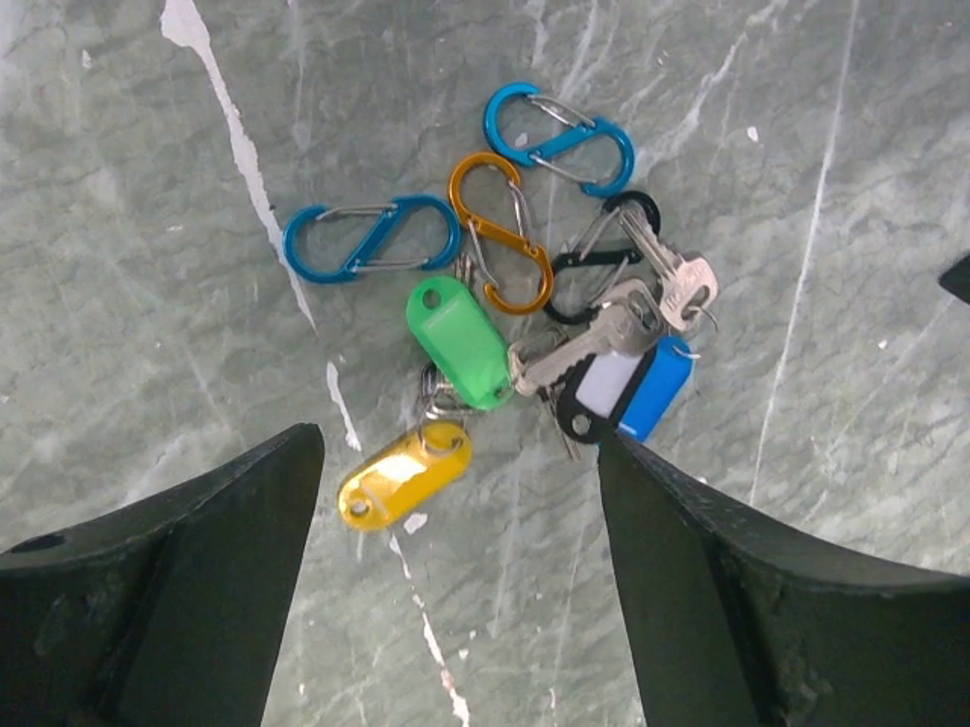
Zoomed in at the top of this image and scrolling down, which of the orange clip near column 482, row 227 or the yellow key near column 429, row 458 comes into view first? the orange clip
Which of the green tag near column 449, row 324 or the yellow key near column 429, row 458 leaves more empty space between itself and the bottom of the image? the green tag
